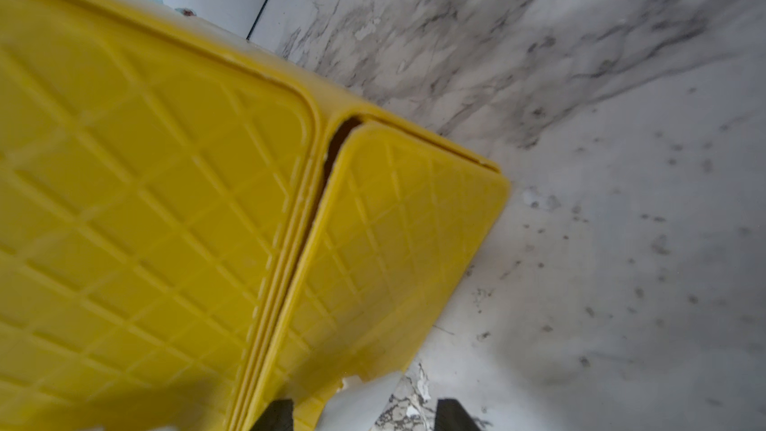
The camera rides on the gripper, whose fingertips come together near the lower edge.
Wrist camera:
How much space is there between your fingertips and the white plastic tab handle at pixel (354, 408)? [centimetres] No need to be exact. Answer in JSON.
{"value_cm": 2}
